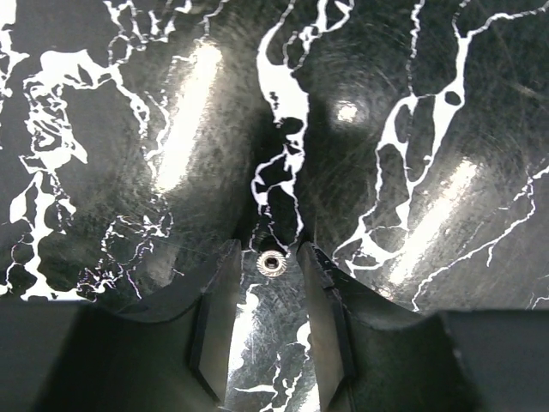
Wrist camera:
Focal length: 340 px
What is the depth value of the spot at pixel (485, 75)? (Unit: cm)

12.1 centimetres

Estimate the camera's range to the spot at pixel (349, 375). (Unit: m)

0.068 metres

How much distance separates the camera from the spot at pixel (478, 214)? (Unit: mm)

143 millimetres

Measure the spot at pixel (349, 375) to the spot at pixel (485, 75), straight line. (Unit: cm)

11.7 centimetres

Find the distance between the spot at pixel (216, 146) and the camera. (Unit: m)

0.134 metres

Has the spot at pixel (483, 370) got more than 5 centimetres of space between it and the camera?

nope

